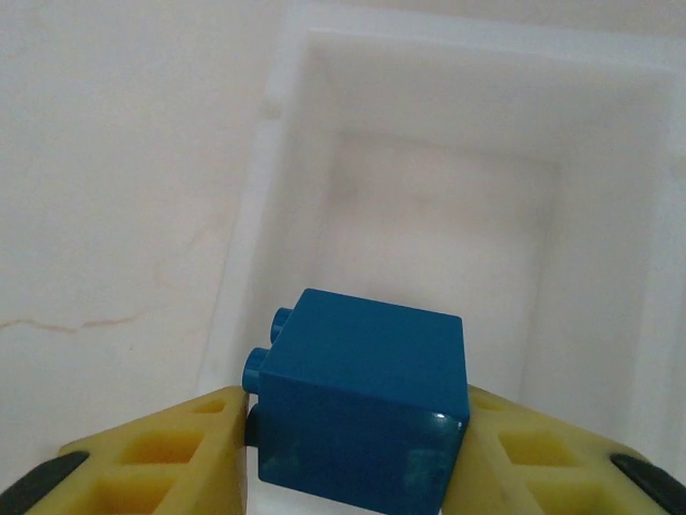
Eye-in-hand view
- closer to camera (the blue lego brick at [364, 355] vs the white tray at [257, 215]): the blue lego brick
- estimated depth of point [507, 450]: 0.072 meters
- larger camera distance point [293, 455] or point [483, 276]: point [483, 276]
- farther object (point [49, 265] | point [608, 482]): point [49, 265]
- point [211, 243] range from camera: 0.203 meters
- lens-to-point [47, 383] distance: 0.207 meters
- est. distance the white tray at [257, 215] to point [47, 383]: 0.166 meters
